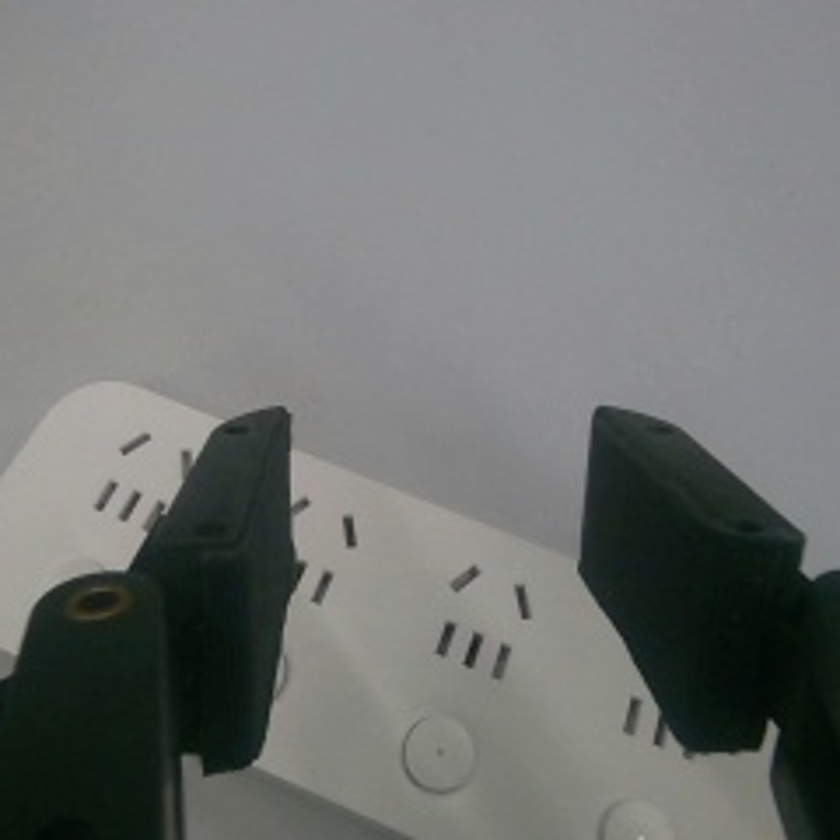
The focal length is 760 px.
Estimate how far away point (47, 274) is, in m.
0.24
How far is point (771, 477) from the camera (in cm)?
22.2
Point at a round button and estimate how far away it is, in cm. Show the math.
Location: (435, 743)
Opposite edges: (404, 756), (474, 756)
Size in the image = 474 - 404 = 70 px
Real size: about 1.4 cm
Distance from the camera = focal length * real size / size in the image = 760 * 1.4 / 70 = 15.2 cm
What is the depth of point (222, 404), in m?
0.23
